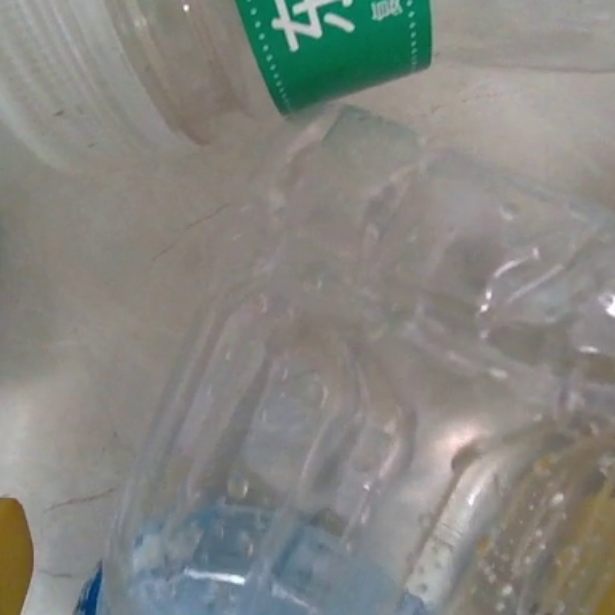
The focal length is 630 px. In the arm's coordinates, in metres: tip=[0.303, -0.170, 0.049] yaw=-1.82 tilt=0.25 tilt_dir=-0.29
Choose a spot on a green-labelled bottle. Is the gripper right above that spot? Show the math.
Green-labelled bottle: at (264, 20)
Going straight down, the gripper lands at: (288, 444)
Gap right in the image ≈ -0.003 m
Gap up in the image ≈ 0.067 m
Image right, in the arm's axes = (cos(yaw), sin(yaw)) = (cos(-1.82), sin(-1.82)) = (-0.247, -0.969)
Image up, in the arm's axes = (-sin(yaw), cos(yaw)) = (0.969, -0.247)
Move = gap right * image right + gap up * image up = -0.003 * (-0.247, -0.969) + 0.067 * (0.969, -0.247) = (0.066, -0.014) m
Target = tip + move = (0.303, -0.170) + (0.066, -0.014) = (0.369, -0.184) m
Length of the move = sqrt(0.066^2 + (-0.014)^2) = 0.067 m
Lined up (within 0.02 m)? 0.067 >= 0.02, so no
